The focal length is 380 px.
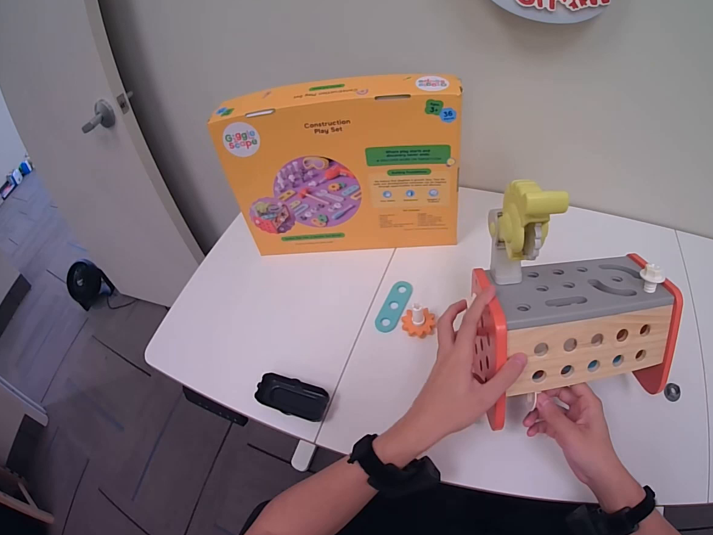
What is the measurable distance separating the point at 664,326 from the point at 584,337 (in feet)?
0.40

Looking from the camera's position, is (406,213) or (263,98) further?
(406,213)

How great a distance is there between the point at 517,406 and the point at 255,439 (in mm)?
1035

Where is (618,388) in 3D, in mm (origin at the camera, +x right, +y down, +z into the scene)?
(390, 189, 444)

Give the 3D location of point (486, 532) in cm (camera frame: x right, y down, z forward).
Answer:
(18.6, 42.5, 46.0)

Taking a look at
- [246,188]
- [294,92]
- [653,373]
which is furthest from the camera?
[246,188]

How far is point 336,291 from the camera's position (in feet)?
2.17

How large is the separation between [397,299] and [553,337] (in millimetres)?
311

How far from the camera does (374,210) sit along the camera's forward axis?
0.65 metres

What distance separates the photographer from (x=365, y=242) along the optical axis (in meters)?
0.71

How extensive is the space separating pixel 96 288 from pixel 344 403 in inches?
76.47

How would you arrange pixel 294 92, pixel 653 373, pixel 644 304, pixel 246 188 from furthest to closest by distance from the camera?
pixel 246 188 > pixel 294 92 > pixel 653 373 > pixel 644 304

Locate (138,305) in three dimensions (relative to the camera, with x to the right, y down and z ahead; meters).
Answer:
(-1.180, 0.193, 1.755)

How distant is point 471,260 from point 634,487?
0.48 m

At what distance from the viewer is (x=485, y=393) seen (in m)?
0.35

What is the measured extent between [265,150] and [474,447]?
1.778 ft

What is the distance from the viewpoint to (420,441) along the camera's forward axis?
1.136ft

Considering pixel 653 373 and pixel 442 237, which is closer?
pixel 653 373

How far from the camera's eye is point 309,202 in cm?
65.2

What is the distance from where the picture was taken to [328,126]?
0.53 metres

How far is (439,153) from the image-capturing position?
54.5cm

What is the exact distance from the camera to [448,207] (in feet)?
2.04

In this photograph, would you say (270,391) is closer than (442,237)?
Yes
